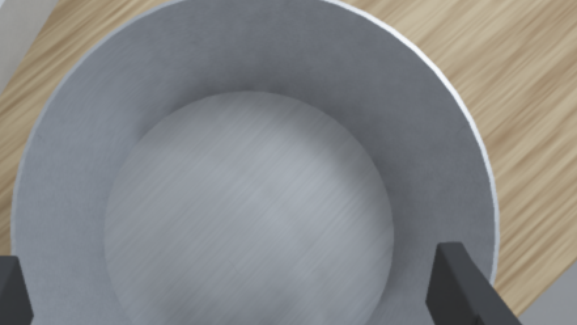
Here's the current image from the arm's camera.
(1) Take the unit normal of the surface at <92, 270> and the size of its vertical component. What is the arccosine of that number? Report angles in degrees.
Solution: 73 degrees.
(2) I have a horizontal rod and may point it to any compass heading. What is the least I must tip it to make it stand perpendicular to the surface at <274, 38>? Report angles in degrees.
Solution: 9 degrees.
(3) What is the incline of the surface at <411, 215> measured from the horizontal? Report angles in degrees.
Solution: 74 degrees.
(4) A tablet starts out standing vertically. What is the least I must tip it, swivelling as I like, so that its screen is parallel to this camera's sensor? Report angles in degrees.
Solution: 78 degrees.
